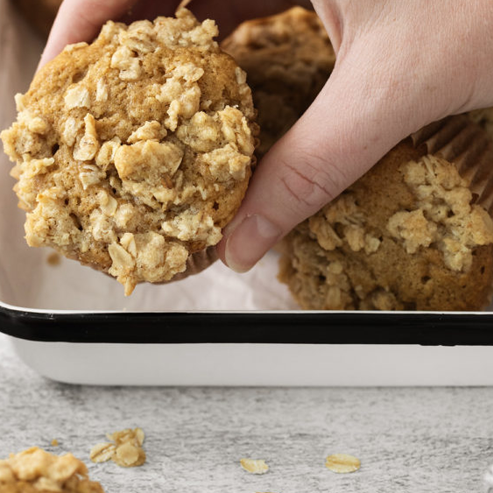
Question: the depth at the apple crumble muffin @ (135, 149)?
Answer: That's 36.2cm.

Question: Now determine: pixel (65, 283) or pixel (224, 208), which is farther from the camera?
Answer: Pixel (65, 283) is deeper.

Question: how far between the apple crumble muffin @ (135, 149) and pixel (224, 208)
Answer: Roughly 2.5cm in a straight line.

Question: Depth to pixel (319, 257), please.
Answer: Looks like 40.8cm.

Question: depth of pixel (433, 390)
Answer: It's 42.0cm away.

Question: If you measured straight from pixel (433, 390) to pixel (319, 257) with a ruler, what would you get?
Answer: Best guess: 5.0cm.

